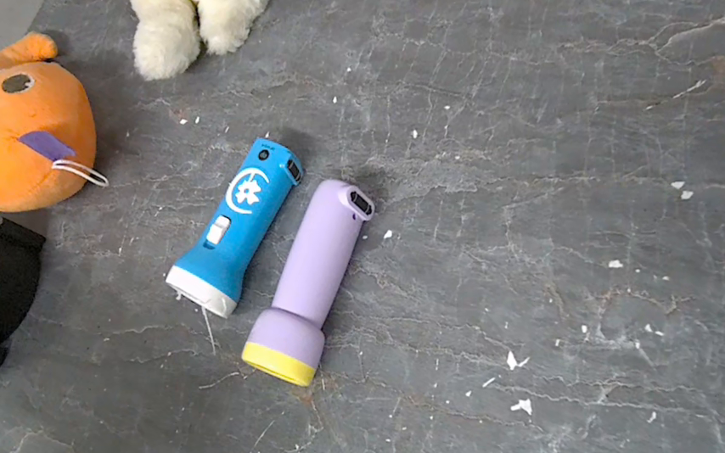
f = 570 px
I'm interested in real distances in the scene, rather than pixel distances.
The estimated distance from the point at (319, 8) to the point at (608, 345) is 32.2 cm.
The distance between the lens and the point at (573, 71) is 36.7 cm.
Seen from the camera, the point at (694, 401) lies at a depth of 27.3 cm.
